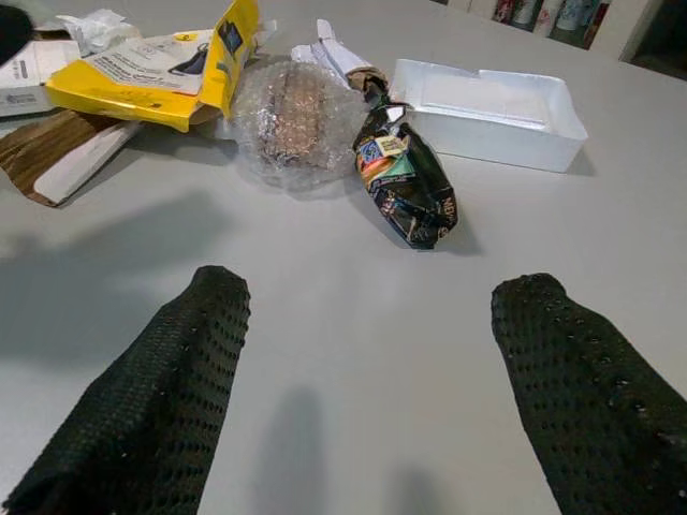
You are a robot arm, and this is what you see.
Operator: Does the camera see the spot at pixel (414, 119) from a shorter distance than the spot at pixel (31, 355)? Yes or no?
Robot: no
Operator: Range to the spot at pixel (313, 444)?
Robot: 16.7 centimeters
Operator: Tell me the distance from the viewpoint to the spot at pixel (670, 397).
Robot: 6.0 centimeters
Operator: Find the depth of the spot at pixel (287, 453).
Robot: 16.4 centimeters
Operator: Tell me the distance from the camera to the spot at pixel (112, 120).
Robot: 30.5 centimeters
Operator: The spot at pixel (112, 120) and the spot at pixel (287, 453): distance?
Robot: 26.3 centimeters
Operator: Give me the depth of the spot at pixel (177, 149).
Robot: 31.2 centimeters
